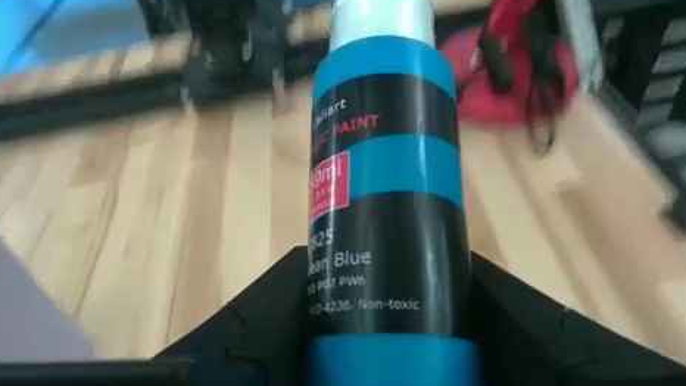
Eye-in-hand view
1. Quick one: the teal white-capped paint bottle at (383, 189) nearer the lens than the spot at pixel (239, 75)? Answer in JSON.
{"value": true}
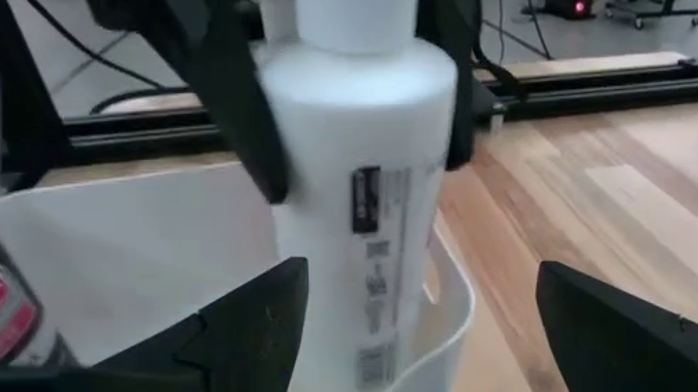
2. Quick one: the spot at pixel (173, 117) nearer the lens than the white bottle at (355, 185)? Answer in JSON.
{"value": false}
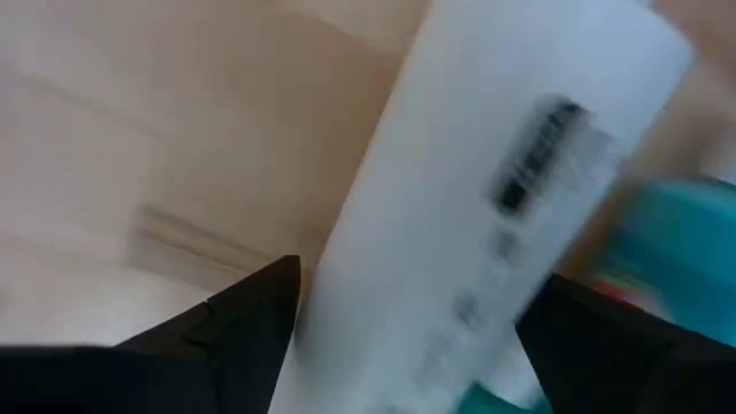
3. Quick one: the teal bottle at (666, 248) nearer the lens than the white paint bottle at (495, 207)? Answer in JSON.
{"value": false}
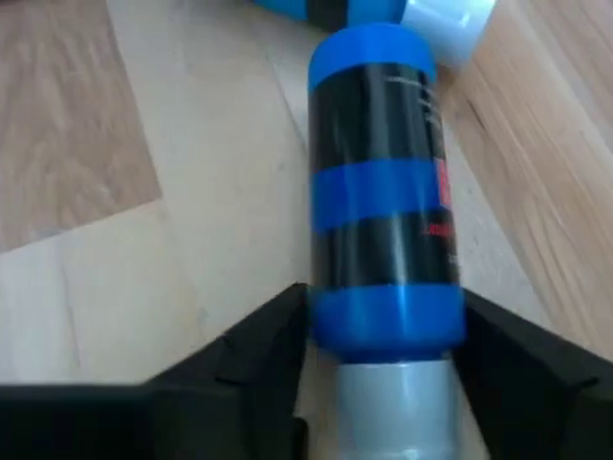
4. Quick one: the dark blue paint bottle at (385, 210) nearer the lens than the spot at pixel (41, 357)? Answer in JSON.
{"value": true}
